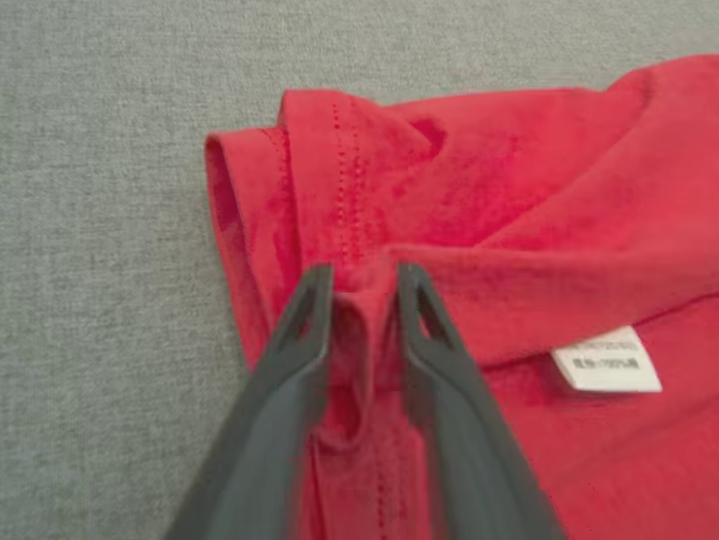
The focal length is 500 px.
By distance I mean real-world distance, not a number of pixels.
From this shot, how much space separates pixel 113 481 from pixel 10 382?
3.1 centimetres

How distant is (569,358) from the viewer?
119mm

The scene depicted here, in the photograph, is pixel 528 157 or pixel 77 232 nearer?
pixel 77 232

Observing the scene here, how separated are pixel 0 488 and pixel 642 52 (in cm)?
27.6

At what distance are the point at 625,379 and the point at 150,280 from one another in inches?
4.56

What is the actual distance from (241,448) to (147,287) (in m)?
0.07

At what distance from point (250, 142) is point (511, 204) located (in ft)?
0.24

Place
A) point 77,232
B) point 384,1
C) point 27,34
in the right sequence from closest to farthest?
point 77,232 < point 27,34 < point 384,1

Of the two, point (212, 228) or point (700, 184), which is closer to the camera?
point (212, 228)

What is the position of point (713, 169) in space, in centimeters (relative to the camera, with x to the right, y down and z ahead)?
(12.1, -3.4, 17.0)

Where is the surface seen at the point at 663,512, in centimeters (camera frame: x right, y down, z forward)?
(7.5, 5.9, 12.5)

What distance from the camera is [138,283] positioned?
0.12 meters

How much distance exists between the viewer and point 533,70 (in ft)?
0.64

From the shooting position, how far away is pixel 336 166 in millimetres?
120

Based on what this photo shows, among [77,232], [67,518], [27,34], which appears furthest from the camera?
[27,34]

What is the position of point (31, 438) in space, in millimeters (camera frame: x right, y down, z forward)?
(-68, 35, 101)

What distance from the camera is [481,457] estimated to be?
0.208 ft

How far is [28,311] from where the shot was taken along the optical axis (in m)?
0.11

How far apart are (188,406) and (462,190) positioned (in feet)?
0.29

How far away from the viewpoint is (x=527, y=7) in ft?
0.72

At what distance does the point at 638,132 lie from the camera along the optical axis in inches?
6.45

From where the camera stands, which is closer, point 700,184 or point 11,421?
point 11,421

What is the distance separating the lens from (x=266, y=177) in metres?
0.12
